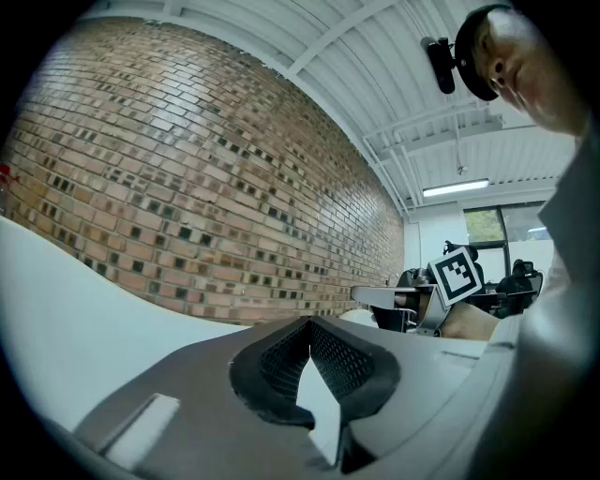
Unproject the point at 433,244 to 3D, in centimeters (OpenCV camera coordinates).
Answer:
(266.9, 7.6, 226.0)

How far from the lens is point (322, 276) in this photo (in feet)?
3.13

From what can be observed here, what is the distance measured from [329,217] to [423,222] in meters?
2.83

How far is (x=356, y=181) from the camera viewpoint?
4.599 feet

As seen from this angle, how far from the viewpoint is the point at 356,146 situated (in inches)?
60.57

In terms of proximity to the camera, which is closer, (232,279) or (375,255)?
(232,279)

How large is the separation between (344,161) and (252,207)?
110.7 centimetres

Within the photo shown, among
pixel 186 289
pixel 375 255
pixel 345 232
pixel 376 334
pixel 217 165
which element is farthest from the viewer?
pixel 375 255

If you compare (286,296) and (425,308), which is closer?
(425,308)

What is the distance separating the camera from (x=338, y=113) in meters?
1.31

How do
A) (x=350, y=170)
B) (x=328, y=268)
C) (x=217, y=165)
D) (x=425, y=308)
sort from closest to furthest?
(x=425, y=308) → (x=217, y=165) → (x=328, y=268) → (x=350, y=170)

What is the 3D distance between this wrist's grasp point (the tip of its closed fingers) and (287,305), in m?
0.73

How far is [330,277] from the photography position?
39.70 inches

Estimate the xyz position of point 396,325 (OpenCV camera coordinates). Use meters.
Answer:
(0.153, 0.139, 0.185)

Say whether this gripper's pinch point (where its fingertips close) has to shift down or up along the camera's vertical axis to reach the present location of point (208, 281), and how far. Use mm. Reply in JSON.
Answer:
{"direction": "down", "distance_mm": 120}

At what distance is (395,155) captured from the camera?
1621 mm

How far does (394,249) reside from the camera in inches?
82.81

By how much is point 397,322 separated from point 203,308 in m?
0.66

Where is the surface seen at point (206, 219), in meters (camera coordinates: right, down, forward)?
(-0.404, -0.088, 0.531)

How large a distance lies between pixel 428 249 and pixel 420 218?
713mm

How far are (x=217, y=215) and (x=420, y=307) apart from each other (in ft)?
2.31

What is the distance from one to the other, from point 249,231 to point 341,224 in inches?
29.98

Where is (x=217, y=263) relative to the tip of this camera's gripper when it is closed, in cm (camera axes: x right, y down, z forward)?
(-36.9, 4.7, 44.1)

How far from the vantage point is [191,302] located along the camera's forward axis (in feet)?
1.52

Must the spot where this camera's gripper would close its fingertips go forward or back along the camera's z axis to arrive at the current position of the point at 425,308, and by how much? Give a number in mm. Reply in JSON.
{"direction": "forward", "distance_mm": 36}

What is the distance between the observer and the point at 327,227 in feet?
3.36

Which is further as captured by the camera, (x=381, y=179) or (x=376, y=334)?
(x=381, y=179)
